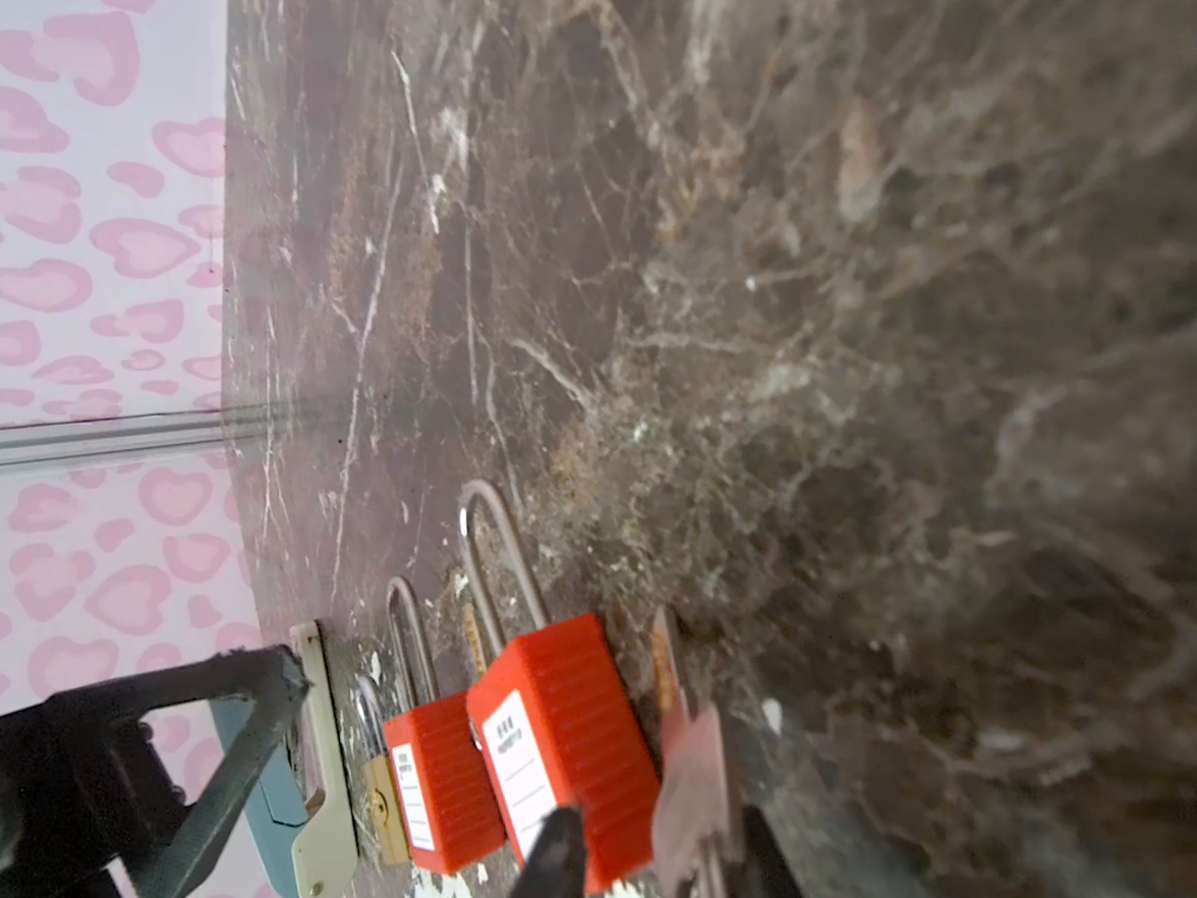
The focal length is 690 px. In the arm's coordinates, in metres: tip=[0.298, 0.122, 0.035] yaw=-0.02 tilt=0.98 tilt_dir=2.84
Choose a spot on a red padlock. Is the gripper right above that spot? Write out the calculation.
Red padlock: pixel (555, 722)
Spot straight below the gripper: (773, 772)
Gap right in the image ≈ -0.039 m
Gap up in the image ≈ -0.006 m (measured parallel to the ground, though from here the point appears above the landing spot)
Image right, in the arm's axes = (cos(yaw), sin(yaw)) = (cos(-0.02), sin(-0.02)) = (1.000, -0.020)
Image up, in the arm's axes = (-sin(yaw), cos(yaw)) = (0.020, 1.000)
Move = gap right × image right + gap up × image up = -0.039 × (1.000, -0.020) + (-0.006) × (0.020, 1.000) = (-0.039, -0.005) m
New position = tip + move = (0.298, 0.122) + (-0.039, -0.005) = (0.259, 0.117) m
Length of the move = √((-0.039)² + (-0.005)²) = 0.039 m
Lined up (within 0.02 m)? 0.039 ≥ 0.02, so no
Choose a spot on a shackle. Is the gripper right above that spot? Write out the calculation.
Shackle: pixel (480, 489)
Spot straight below the gripper: (773, 772)
Gap right in the image ≈ -0.108 m
Gap up in the image ≈ 0.019 m
Image right, in the arm's axes = (cos(yaw), sin(yaw)) = (cos(-0.02), sin(-0.02)) = (1.000, -0.020)
Image up, in the arm's axes = (-sin(yaw), cos(yaw)) = (0.020, 1.000)
Move = gap right × image right + gap up × image up = -0.108 × (1.000, -0.020) + 0.019 × (0.020, 1.000) = (-0.108, 0.021) m
New position = tip + move = (0.298, 0.122) + (-0.108, 0.021) = (0.190, 0.143) m
Length of the move = √((-0.108)² + 0.021²) = 0.110 m
Lined up (within 0.02 m)? 0.110 ≥ 0.02, so no
